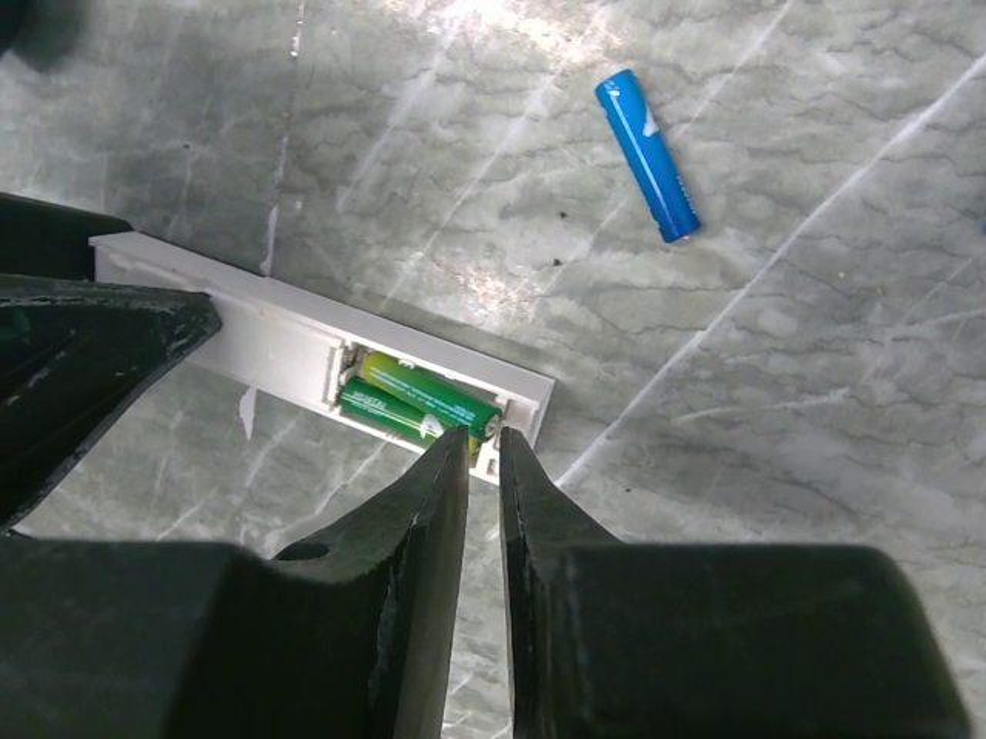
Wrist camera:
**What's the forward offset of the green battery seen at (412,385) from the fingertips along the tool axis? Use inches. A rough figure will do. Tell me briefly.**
Estimated 1 inch.

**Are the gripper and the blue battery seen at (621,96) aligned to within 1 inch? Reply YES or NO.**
NO

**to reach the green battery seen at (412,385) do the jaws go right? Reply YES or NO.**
NO

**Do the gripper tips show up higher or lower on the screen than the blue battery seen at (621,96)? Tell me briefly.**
The gripper tips are lower in the picture.

